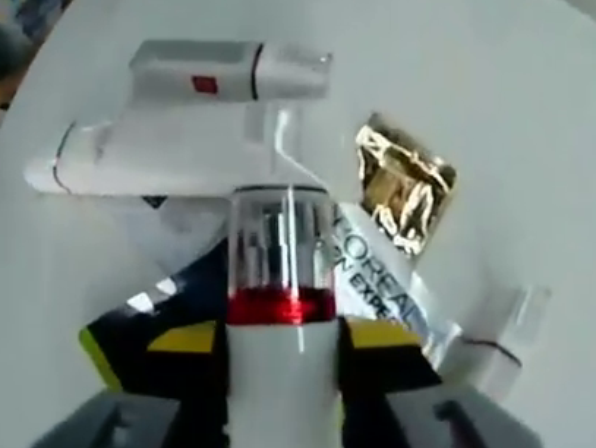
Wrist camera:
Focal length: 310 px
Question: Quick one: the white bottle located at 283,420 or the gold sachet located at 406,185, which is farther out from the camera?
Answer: gold sachet

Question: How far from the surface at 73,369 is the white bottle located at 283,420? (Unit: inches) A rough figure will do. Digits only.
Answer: 5

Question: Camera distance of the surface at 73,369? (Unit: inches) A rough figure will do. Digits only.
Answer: 5

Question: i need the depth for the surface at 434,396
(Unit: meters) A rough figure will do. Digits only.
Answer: 0.06

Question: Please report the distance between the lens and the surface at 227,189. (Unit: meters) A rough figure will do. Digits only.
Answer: 0.13

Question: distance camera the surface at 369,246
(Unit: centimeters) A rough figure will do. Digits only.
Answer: 14

